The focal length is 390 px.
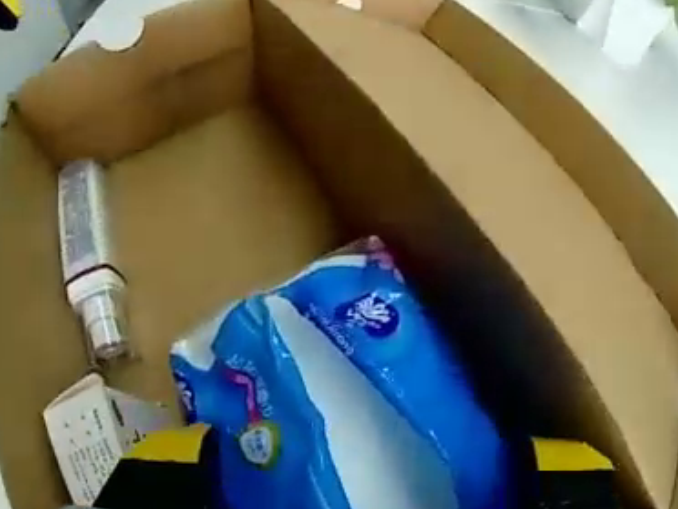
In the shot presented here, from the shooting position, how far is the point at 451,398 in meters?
0.103

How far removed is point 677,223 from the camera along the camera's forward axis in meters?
0.152

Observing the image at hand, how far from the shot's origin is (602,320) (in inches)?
4.07

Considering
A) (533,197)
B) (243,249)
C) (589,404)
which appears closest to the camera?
(589,404)

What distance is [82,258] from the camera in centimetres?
15.7

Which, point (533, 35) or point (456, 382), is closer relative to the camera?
point (456, 382)

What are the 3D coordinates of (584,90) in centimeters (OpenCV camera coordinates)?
(22.5, -15.4, 28.1)

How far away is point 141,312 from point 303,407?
11.5 centimetres

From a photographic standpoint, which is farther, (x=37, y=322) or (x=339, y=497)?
(x=37, y=322)

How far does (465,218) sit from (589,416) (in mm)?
66

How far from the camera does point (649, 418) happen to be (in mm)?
83

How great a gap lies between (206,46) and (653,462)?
27.1 cm

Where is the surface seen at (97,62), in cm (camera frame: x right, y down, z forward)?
(-13.2, -10.2, 15.9)

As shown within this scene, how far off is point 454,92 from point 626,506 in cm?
19.7

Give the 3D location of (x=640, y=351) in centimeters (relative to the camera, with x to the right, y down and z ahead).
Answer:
(11.1, 3.6, 10.7)

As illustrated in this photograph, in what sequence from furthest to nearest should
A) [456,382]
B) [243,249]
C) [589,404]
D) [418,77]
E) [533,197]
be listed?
1. [243,249]
2. [418,77]
3. [533,197]
4. [456,382]
5. [589,404]

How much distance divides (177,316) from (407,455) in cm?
12.6

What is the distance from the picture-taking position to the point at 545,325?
0.088m

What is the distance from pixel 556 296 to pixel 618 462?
0.170ft

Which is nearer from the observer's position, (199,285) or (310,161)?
(199,285)

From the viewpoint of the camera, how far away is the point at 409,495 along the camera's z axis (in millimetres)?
90

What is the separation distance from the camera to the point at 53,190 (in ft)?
0.578

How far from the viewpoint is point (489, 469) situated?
91 millimetres
